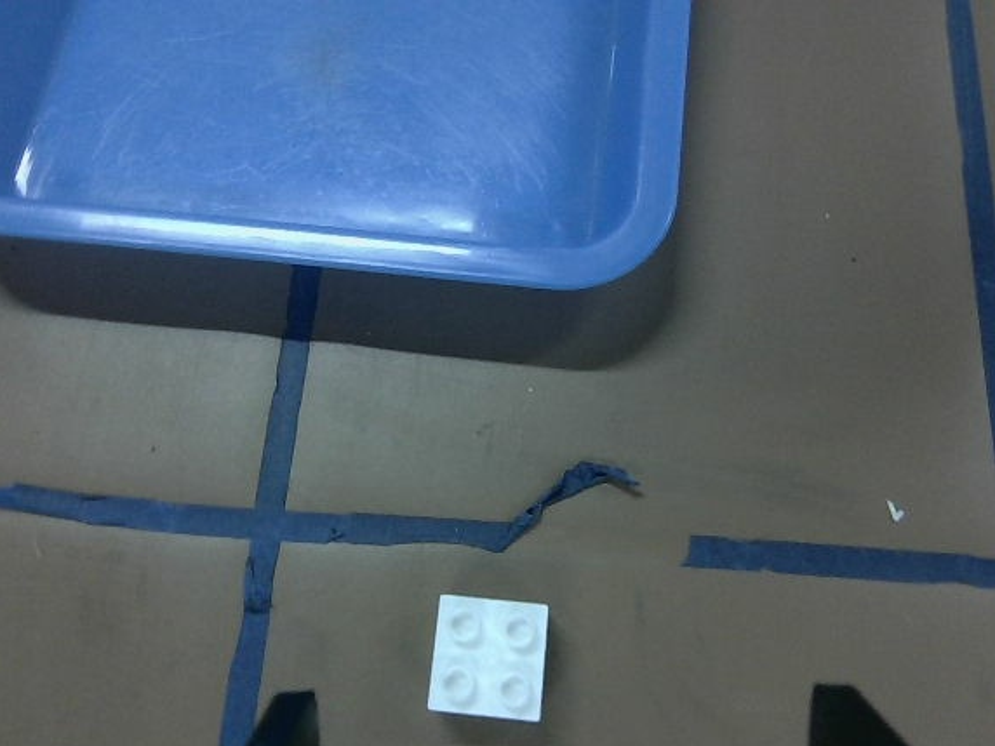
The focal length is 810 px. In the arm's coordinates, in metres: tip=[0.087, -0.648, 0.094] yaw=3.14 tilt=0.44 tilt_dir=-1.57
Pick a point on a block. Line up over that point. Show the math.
Block: at (489, 642)
Going straight down, the gripper lands at: (545, 705)
Offset right in the image ~ -0.015 m
Offset up in the image ~ 0.017 m
Image right, in the arm's axes = (cos(yaw), sin(yaw)) = (cos(3.14), sin(3.14)) = (-1.000, 0.002)
Image up, in the arm's axes = (-sin(yaw), cos(yaw)) = (-0.002, -1.000)
Move = offset right * image right + offset up * image up = -0.015 * (-1.000, 0.002) + 0.017 * (-0.002, -1.000) = (0.015, -0.017) m
Target = tip + move = (0.087, -0.648) + (0.015, -0.017) = (0.102, -0.665) m
Distance to move = sqrt(0.015**2 + (-0.017)**2) = 0.023 m
Lined up to begin with (within 0.02 m)? 0.023 >= 0.02, so no
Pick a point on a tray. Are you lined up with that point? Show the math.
Tray: at (474, 139)
Going straight down, the gripper lands at: (545, 705)
Offset right in the image ~ -0.018 m
Offset up in the image ~ 0.199 m
Image right, in the arm's axes = (cos(yaw), sin(yaw)) = (cos(3.14), sin(3.14)) = (-1.000, 0.002)
Image up, in the arm's axes = (-sin(yaw), cos(yaw)) = (-0.002, -1.000)
Move = offset right * image right + offset up * image up = -0.018 * (-1.000, 0.002) + 0.199 * (-0.002, -1.000) = (0.018, -0.199) m
Target = tip + move = (0.087, -0.648) + (0.018, -0.199) = (0.105, -0.847) m
Distance to move = sqrt(0.018**2 + (-0.199)**2) = 0.200 m
Lined up (within 0.02 m)? 0.200 >= 0.02, so no
